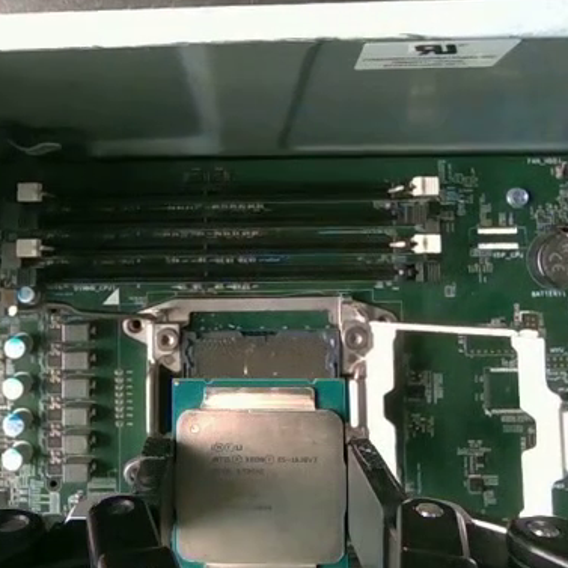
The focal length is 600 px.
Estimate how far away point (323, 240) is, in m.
0.23
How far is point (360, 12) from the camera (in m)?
0.08
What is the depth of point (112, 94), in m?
0.16
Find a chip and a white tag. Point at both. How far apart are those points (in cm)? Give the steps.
Chip: pixel (256, 472), depth ≈ 14.6 cm
White tag: pixel (437, 53), depth ≈ 12.2 cm
Difference in the image plane ≈ 10.3 cm
Depth difference = 14.6 − 12.2 = 2.4 cm
Distance = √(difference in the image plane² + depth difference²) = √(10.3² + 2.4²) = 10.6 cm
